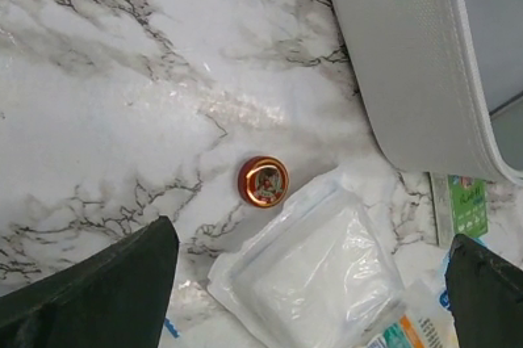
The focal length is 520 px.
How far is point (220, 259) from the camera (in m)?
0.242
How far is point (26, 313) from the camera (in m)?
0.084
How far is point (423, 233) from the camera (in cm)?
33.8
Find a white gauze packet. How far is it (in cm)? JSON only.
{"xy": [309, 300], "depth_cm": 25.9}
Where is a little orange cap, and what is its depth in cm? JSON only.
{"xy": [263, 180], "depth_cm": 25.5}
